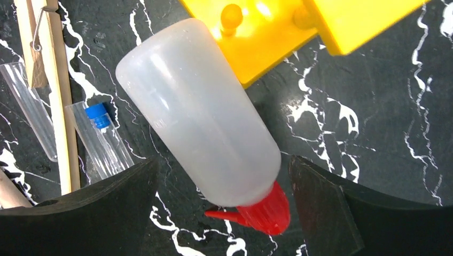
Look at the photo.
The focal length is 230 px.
Q1. If a bug swapped left and right in a detector, which object would it wrongly call the right one, the wooden sticks located at (53, 96) or the white squeeze bottle located at (197, 117)?
A1. the wooden sticks

Q2. Which way should the camera pan to push the wooden sticks located at (53, 96) further from the centre of the view, right or left?
A2. right

